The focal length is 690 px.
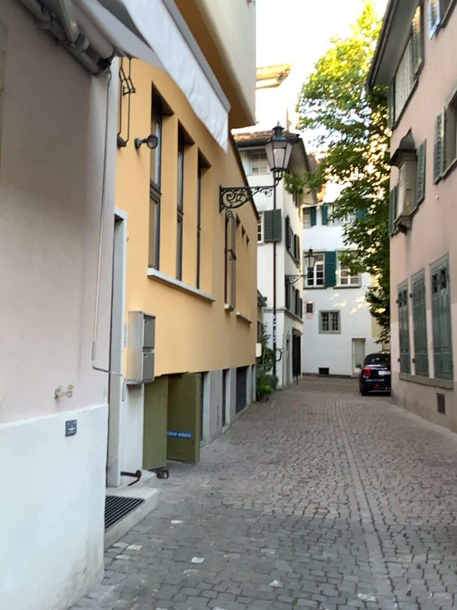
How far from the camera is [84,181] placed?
3841 mm

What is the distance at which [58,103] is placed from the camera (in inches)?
139

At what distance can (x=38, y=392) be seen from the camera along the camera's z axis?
333 centimetres

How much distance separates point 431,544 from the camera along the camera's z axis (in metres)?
5.04

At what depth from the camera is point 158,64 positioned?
98.0 inches

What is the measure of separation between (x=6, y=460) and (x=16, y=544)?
40cm

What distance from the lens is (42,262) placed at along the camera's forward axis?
3323mm

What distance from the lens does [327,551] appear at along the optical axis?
4.84m

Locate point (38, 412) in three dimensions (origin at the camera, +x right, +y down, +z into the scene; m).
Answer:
(-0.91, 0.51, 3.31)

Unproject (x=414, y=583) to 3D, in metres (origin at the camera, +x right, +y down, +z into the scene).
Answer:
(1.13, 1.68, 4.28)

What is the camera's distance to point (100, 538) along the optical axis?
4195mm

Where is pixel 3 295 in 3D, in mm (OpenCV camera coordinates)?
(-976, -43, 2966)

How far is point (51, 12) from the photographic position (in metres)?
3.22
